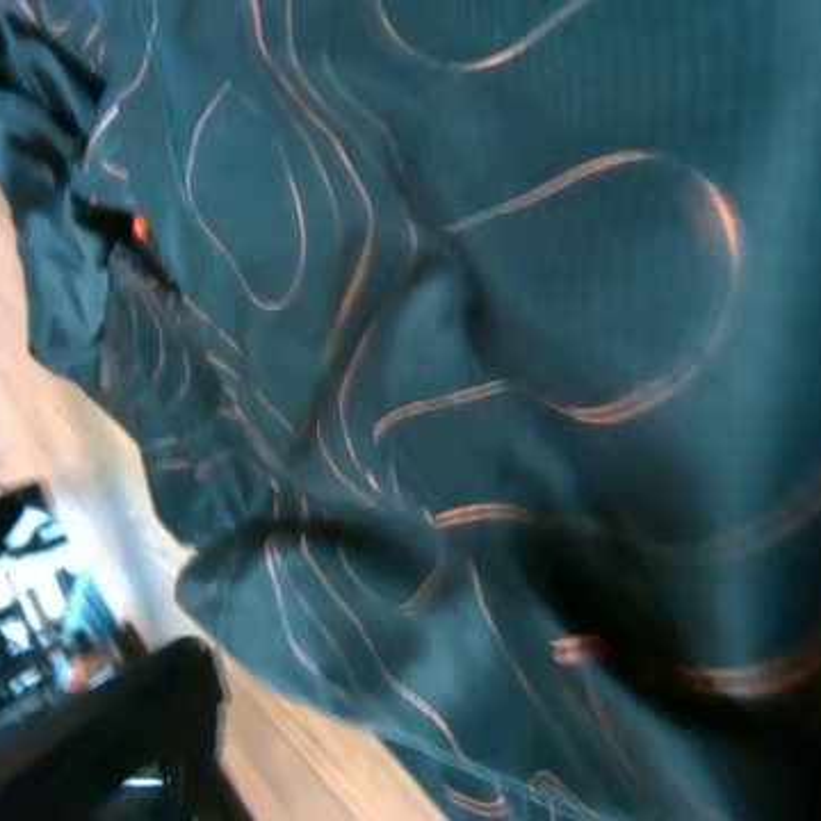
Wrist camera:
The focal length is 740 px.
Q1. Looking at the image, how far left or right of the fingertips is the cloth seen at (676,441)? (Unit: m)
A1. 0.019 m to the right.

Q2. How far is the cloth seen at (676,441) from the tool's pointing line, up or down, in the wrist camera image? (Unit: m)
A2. 0.030 m up.

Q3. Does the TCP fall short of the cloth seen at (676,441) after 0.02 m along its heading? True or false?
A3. False.

